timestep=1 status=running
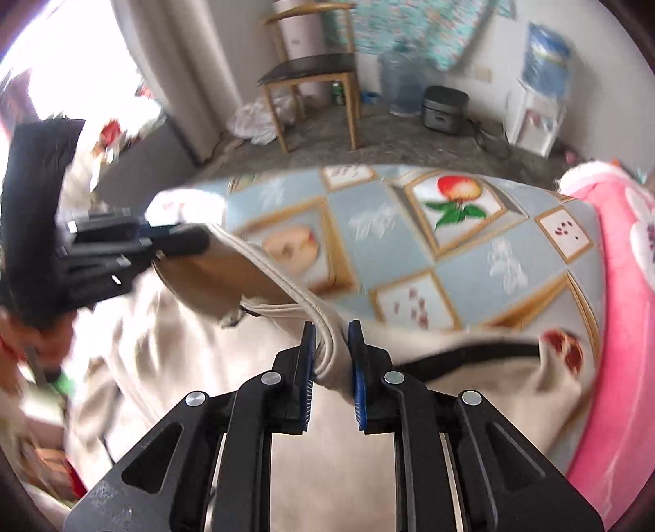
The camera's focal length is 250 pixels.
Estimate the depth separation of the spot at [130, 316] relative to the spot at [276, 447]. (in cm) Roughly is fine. 7 cm
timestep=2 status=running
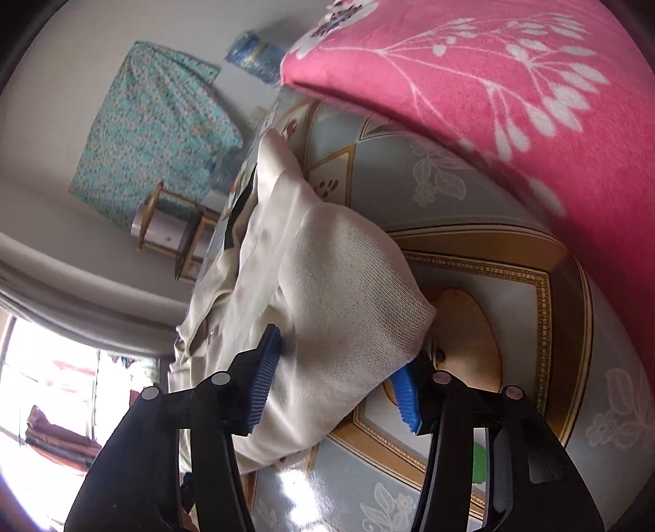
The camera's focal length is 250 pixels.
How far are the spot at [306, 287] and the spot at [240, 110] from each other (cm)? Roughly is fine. 175 cm
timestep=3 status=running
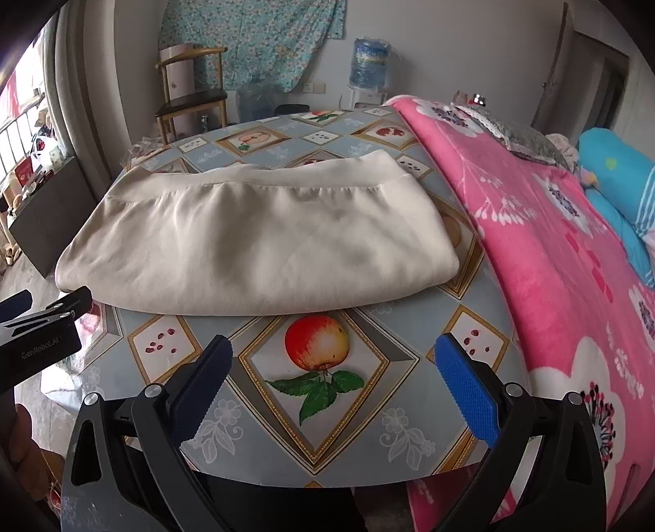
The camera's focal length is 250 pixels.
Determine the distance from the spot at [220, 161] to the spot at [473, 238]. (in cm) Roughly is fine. 43 cm
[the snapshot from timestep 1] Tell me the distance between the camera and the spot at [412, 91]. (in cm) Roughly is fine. 105 cm
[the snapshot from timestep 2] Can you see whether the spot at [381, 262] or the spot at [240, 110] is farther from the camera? The spot at [240, 110]
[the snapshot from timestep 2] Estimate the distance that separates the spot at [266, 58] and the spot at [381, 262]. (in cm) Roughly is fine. 158 cm
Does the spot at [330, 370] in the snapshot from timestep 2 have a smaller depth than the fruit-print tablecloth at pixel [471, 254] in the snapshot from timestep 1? Yep
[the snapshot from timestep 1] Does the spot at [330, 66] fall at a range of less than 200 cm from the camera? Yep
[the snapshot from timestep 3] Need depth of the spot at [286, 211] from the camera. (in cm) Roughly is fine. 27 cm
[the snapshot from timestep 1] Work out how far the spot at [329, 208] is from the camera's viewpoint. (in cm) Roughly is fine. 27 cm
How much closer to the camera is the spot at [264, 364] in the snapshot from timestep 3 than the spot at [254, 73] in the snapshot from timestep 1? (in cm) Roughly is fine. 87 cm
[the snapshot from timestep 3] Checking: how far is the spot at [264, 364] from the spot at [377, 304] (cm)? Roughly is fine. 12 cm
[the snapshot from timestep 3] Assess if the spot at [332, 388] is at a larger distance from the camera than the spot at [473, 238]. Nope
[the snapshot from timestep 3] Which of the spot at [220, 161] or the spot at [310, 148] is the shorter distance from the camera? The spot at [220, 161]
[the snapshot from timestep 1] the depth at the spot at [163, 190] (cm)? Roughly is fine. 110 cm
